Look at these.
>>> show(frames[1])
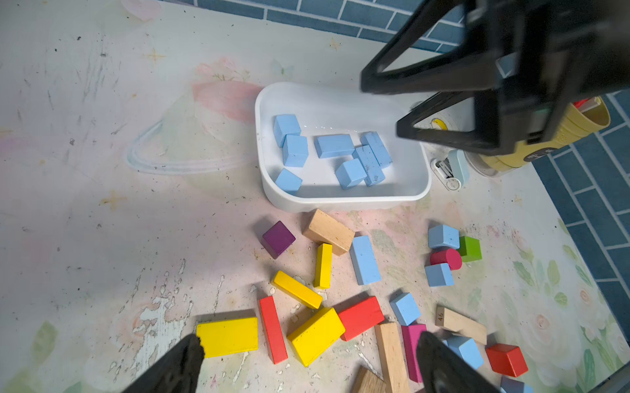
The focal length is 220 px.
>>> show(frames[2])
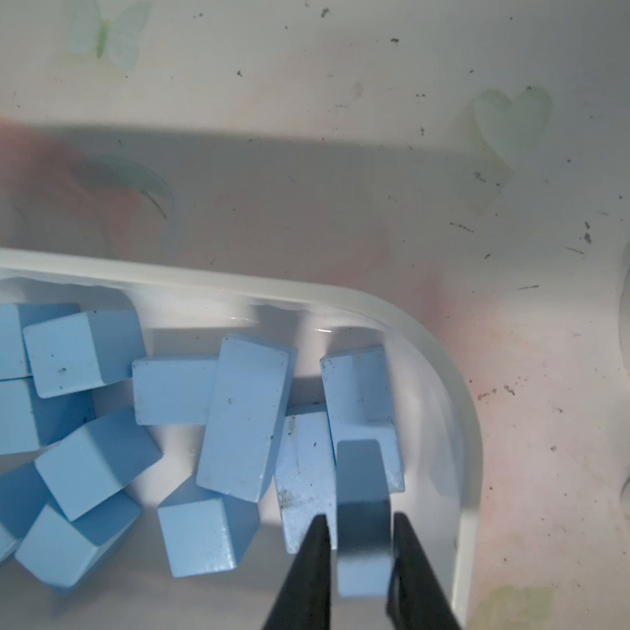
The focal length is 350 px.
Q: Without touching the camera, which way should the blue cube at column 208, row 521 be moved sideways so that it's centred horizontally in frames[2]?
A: right
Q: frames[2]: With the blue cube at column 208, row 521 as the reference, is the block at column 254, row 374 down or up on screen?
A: up
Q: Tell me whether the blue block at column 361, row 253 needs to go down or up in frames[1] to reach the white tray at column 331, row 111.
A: up
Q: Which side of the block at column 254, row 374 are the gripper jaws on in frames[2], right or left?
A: right
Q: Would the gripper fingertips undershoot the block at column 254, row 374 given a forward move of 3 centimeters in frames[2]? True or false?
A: true
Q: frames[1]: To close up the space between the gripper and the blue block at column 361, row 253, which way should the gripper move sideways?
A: right
